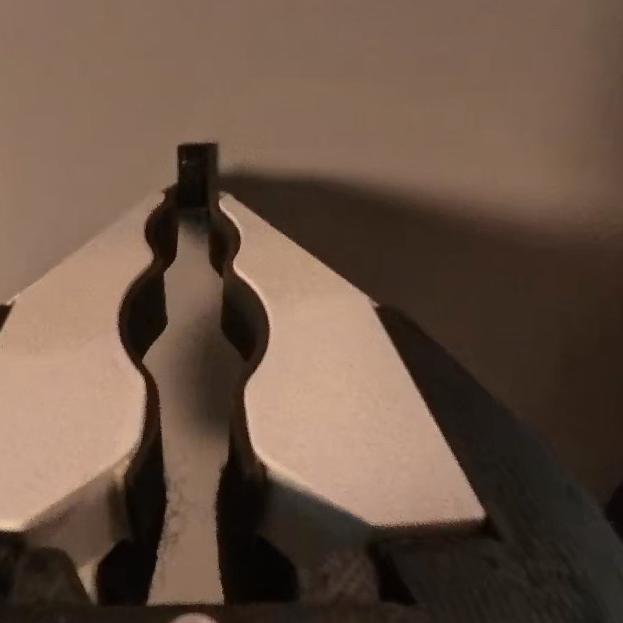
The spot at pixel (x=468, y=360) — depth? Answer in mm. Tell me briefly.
181 mm, roughly.
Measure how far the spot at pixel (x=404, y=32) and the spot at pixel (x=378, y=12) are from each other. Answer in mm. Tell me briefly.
9 mm
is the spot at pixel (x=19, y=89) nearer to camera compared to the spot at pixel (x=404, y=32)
yes
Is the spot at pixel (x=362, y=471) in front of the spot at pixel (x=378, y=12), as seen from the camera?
yes
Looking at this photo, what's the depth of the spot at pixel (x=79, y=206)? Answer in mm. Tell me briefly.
Maybe 142 mm.
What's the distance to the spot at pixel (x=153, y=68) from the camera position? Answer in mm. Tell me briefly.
Maybe 139 mm.
